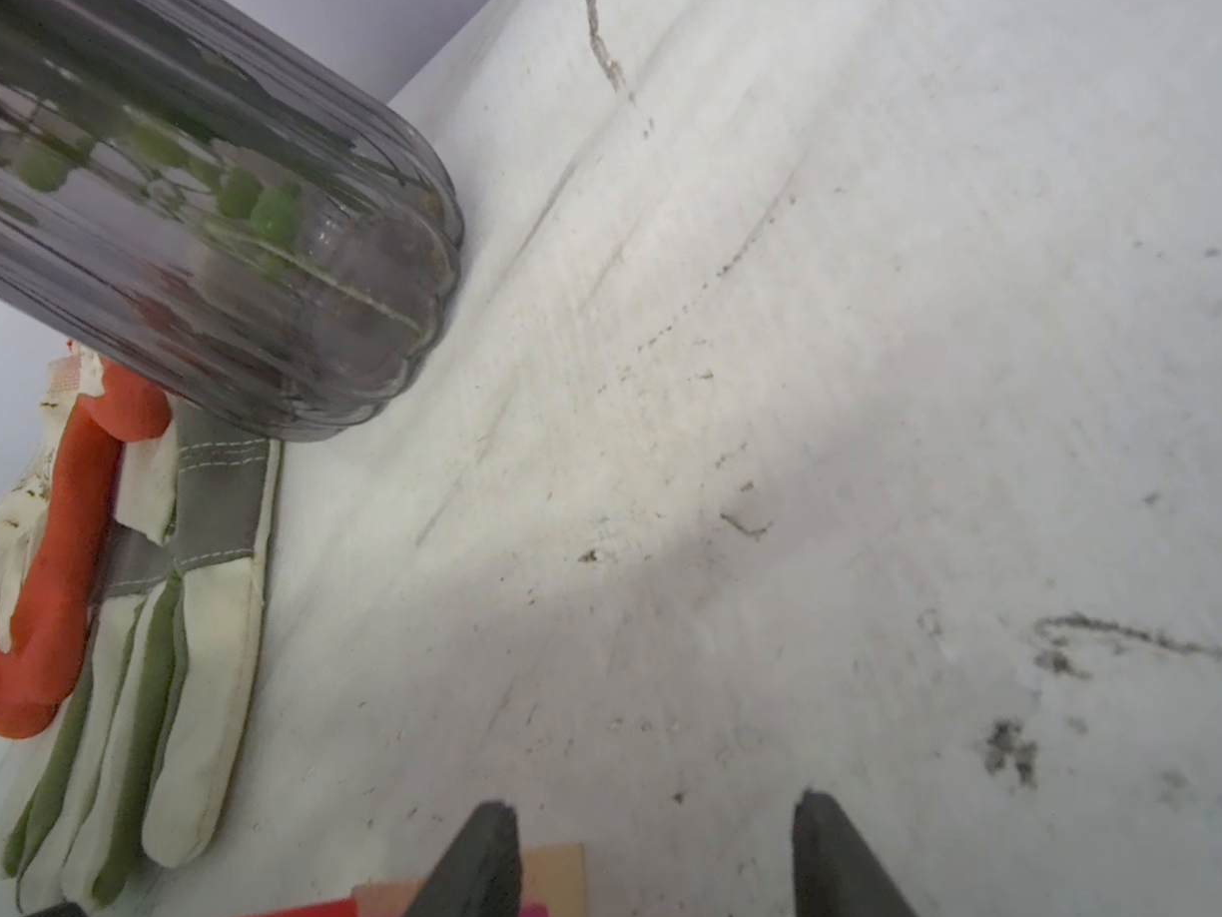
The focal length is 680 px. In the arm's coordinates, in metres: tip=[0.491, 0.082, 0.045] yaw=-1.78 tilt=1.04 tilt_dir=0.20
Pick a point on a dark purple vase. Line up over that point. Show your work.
Dark purple vase: pixel (115, 177)
Spot straight below the gripper: (729, 821)
Gap right in the image ≈ -0.092 m
Gap up in the image ≈ 0.116 m
Image right, in the arm's axes = (cos(yaw), sin(yaw)) = (cos(-1.78), sin(-1.78)) = (-0.208, -0.978)
Image up, in the arm's axes = (-sin(yaw), cos(yaw)) = (0.978, -0.208)
Move = gap right * image right + gap up * image up = -0.092 * (-0.208, -0.978) + 0.116 * (0.978, -0.208) = (0.133, 0.066) m
Goal = tip + move = (0.491, 0.082) + (0.133, 0.066) = (0.624, 0.148) m
Distance to move = sqrt(0.133^2 + 0.066^2) = 0.148 m
Already lined up (within 0.02 m)? 0.148 >= 0.02, so no
